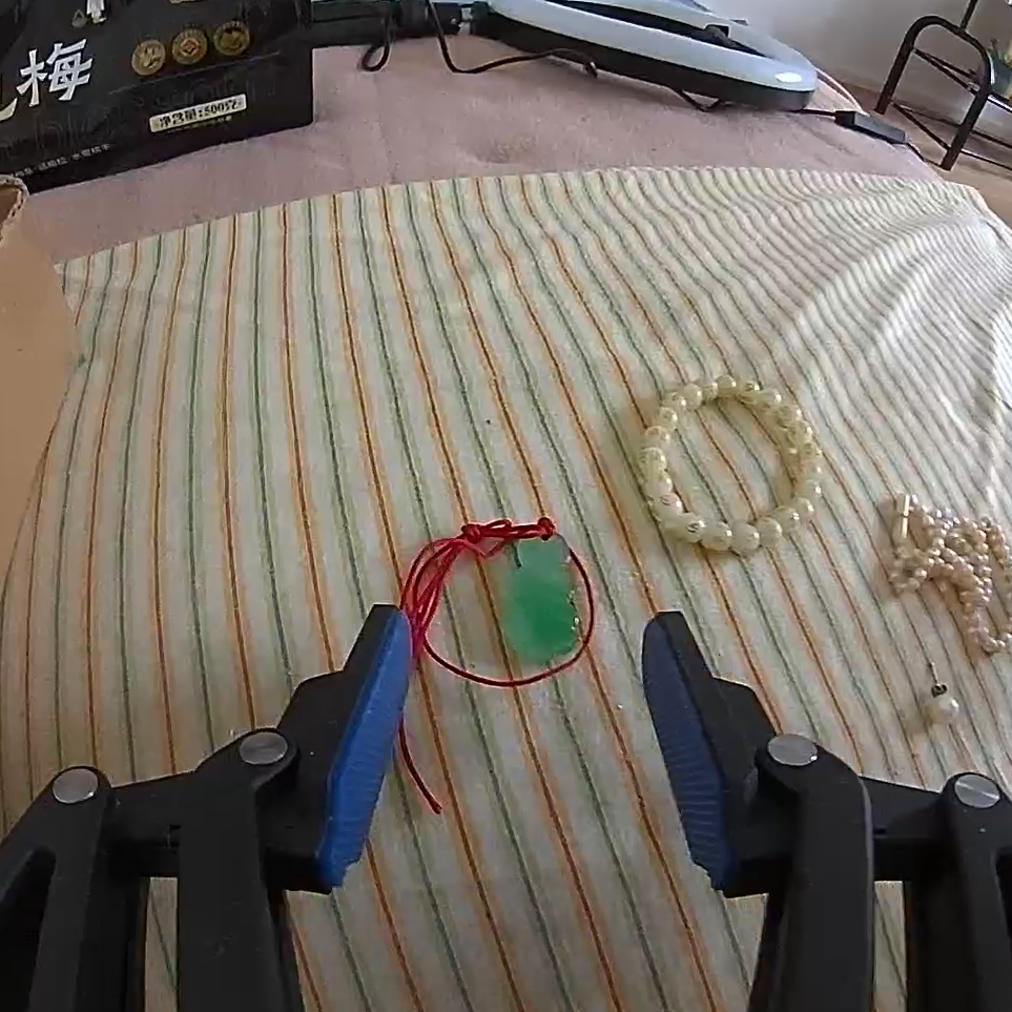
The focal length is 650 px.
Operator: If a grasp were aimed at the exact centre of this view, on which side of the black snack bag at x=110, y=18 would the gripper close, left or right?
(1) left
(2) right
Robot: 2
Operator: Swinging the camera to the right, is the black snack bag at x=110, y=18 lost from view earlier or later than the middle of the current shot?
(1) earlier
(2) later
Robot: 1
